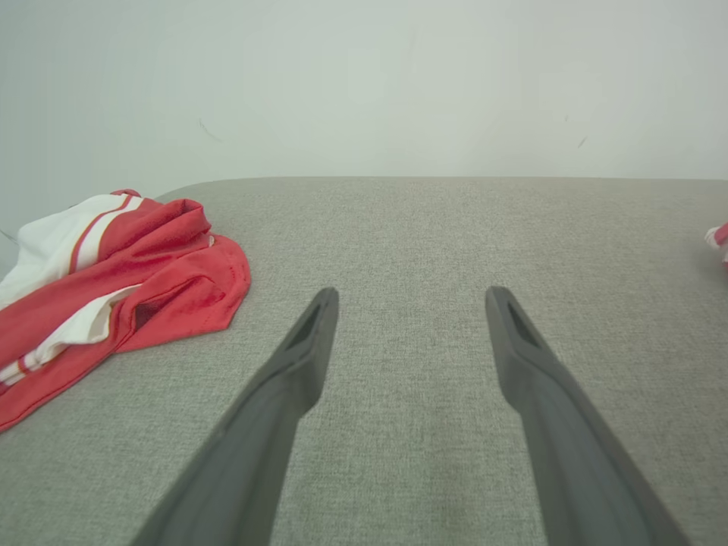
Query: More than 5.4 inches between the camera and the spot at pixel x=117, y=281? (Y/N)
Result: Y
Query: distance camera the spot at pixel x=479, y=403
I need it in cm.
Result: 17.6 centimeters
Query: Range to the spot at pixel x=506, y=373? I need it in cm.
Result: 8.4 centimeters
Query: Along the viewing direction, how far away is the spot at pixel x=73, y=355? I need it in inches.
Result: 8.9 inches
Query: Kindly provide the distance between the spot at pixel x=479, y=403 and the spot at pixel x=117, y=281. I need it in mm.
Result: 231 millimeters
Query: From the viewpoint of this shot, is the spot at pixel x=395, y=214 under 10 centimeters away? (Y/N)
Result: N
